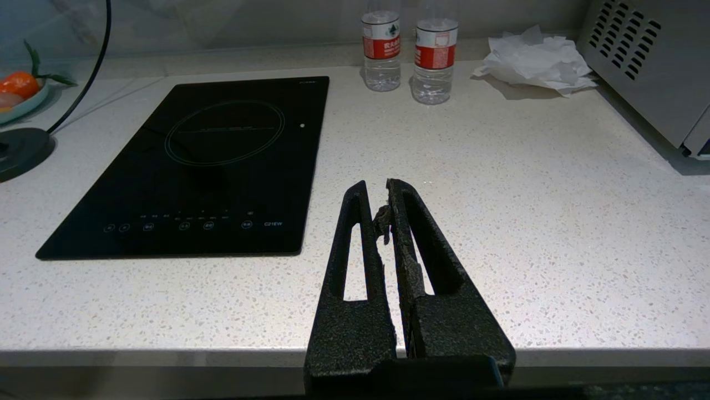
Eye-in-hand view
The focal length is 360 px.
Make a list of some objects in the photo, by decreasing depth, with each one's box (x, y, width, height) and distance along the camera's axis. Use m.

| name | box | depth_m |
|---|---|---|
| light blue plate | [0, 79, 49, 45] | 0.651 |
| crumpled white tissue | [473, 26, 124, 71] | 0.627 |
| clear plastic water bottle | [362, 0, 39, 92] | 0.568 |
| clear plastic water bottle | [411, 0, 47, 104] | 0.527 |
| black induction cooktop | [36, 77, 293, 182] | 0.504 |
| silver microwave oven | [577, 0, 133, 161] | 0.479 |

